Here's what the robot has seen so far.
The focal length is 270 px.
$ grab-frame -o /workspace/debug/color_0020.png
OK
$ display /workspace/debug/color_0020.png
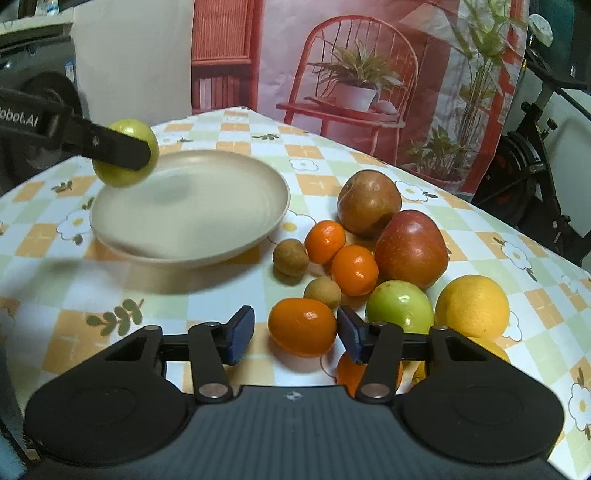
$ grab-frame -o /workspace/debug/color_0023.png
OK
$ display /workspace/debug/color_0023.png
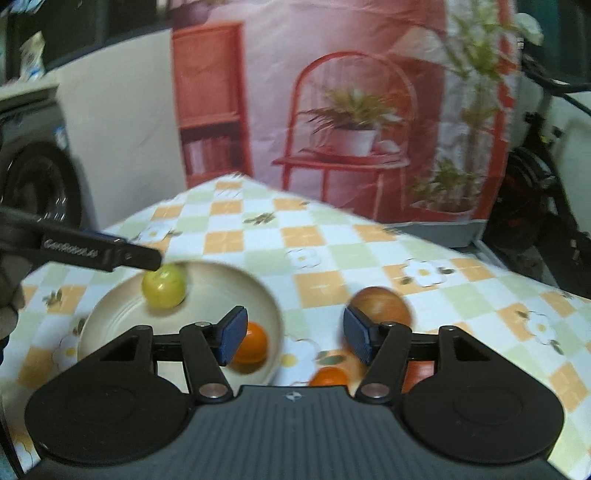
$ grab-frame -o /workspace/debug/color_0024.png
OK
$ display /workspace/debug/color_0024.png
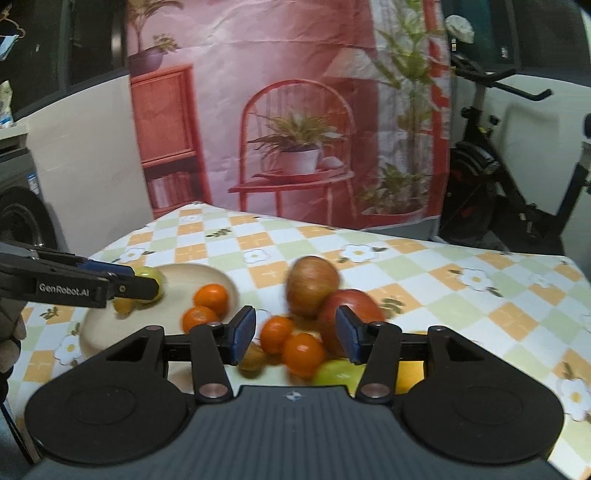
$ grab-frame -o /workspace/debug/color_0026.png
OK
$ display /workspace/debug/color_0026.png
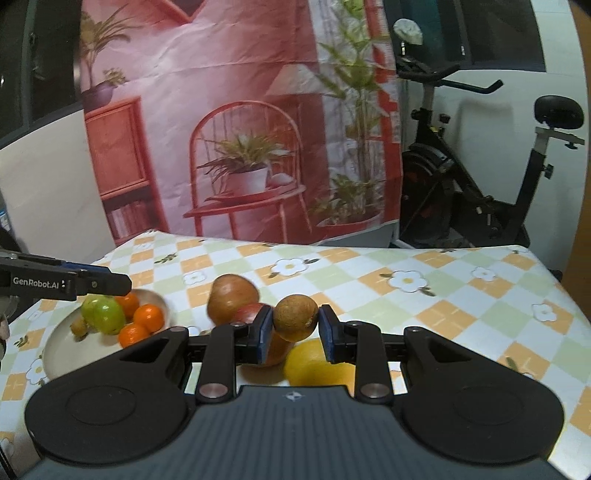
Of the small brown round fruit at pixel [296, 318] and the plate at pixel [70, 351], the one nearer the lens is the small brown round fruit.
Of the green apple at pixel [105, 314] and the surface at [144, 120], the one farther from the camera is the surface at [144, 120].
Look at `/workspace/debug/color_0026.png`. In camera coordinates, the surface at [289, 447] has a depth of 4 centimeters.
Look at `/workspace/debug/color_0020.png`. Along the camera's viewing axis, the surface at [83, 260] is 19 centimeters out.
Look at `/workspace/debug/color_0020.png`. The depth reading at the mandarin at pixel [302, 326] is 14 centimeters.
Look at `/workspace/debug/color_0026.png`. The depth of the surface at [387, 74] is 100 centimeters.
